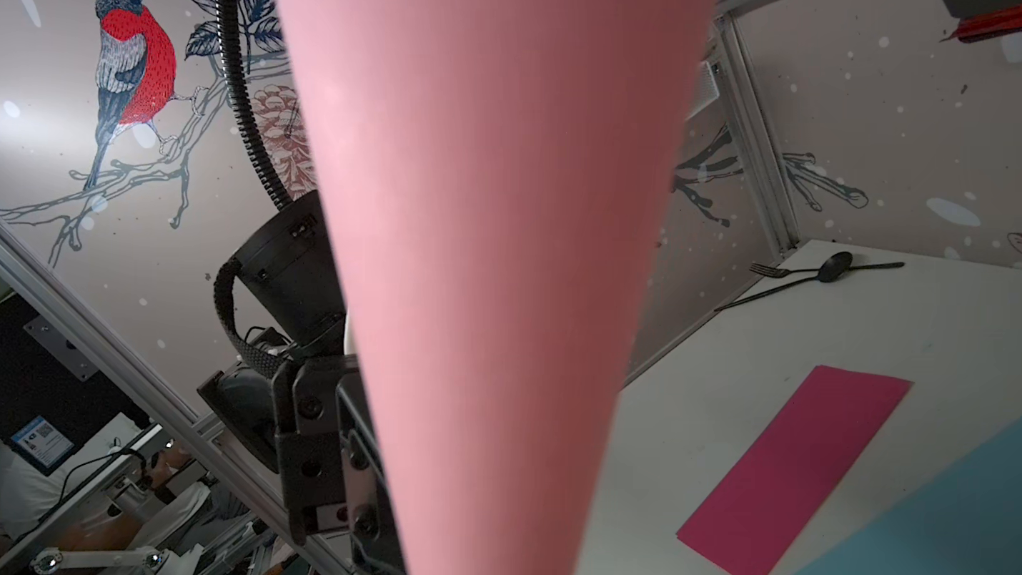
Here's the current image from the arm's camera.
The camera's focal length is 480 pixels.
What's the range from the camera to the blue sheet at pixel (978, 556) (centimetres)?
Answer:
41.0 cm
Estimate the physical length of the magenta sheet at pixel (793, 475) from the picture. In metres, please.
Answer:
0.299 m
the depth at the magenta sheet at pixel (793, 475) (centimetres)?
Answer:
55.5 cm
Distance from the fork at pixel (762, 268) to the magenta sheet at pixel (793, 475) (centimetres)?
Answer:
42.5 cm
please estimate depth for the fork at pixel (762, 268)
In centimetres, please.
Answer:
85.6 cm
